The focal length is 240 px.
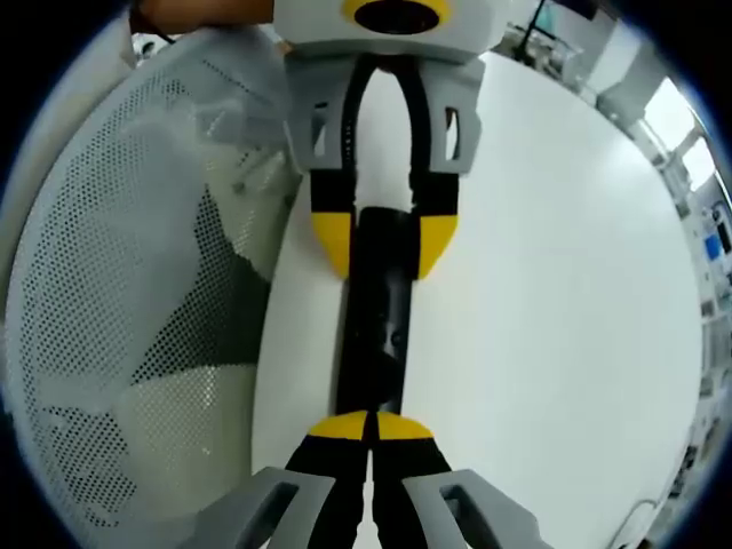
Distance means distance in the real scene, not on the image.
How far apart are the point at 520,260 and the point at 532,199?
7.4 centimetres

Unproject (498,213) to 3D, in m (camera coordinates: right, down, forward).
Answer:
(0.109, -0.067, 0.173)

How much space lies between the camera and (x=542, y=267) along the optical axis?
0.16 metres

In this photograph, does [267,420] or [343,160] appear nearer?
[343,160]

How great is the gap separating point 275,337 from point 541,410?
0.670 feet

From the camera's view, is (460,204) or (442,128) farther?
(460,204)

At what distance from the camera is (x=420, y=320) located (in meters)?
0.15

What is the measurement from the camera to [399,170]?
18.0cm

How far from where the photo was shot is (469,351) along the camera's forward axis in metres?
0.15

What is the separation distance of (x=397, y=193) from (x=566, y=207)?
0.620 ft

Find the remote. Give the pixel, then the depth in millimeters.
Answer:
[378, 332], 133 millimeters

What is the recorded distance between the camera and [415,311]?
153 mm

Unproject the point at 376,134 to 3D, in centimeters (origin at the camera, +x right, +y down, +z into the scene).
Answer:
(0.8, -14.9, 19.2)

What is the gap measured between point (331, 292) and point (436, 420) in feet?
0.35

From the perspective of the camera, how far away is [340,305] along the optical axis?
0.15m

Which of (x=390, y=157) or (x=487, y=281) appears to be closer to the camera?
(x=487, y=281)

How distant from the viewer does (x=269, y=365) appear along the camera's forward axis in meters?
0.14

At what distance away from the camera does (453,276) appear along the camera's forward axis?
0.16 m
